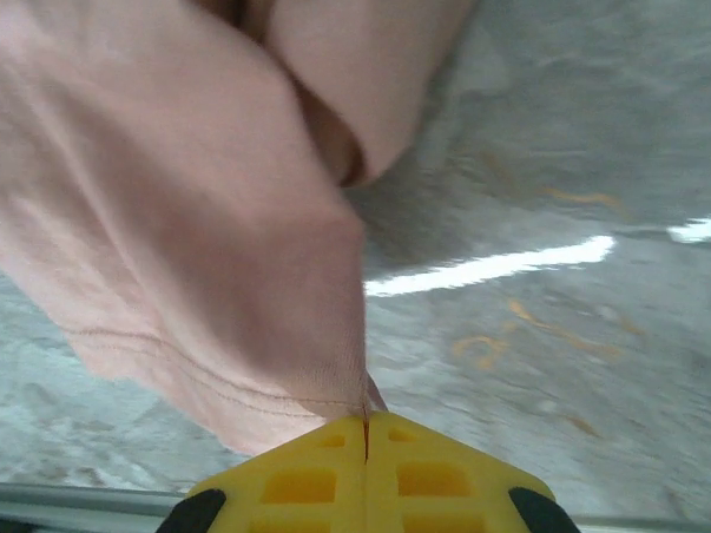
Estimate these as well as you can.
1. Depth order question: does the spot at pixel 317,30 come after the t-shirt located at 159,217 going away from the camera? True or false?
False.
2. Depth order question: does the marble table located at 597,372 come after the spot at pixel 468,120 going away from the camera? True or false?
True.
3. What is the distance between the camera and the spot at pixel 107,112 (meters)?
~0.142 m.
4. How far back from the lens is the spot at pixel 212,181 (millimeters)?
~137 mm.
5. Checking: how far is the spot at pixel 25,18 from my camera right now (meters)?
~0.134 m.
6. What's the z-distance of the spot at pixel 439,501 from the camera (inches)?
~2.4 in.
